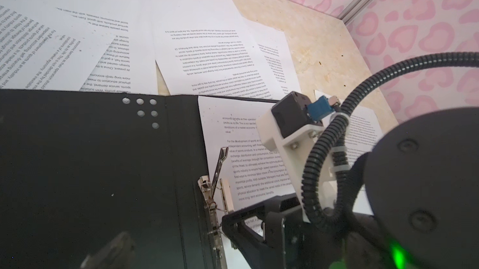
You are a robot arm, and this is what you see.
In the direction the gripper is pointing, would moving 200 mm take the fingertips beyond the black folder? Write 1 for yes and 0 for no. 1
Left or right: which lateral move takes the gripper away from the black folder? right
